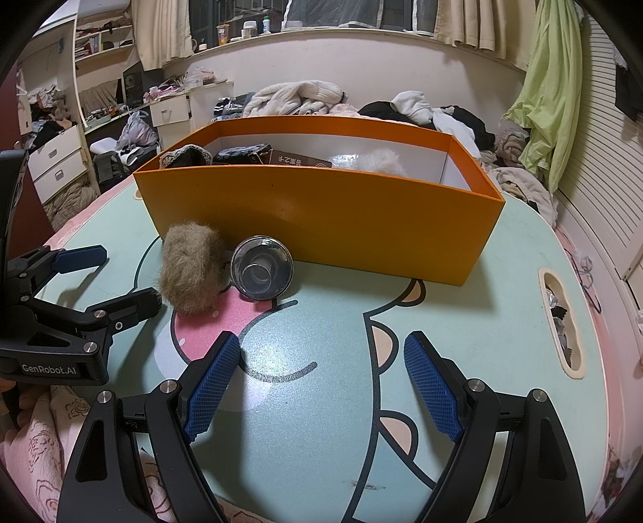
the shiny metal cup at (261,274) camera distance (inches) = 5.0
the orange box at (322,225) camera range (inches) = 5.2
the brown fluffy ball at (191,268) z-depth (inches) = 4.5
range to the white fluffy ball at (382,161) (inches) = 6.2
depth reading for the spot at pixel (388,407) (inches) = 3.7
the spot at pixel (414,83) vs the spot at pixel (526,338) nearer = spot at pixel (526,338)
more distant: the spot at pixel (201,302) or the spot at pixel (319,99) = spot at pixel (319,99)
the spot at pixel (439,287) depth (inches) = 5.6
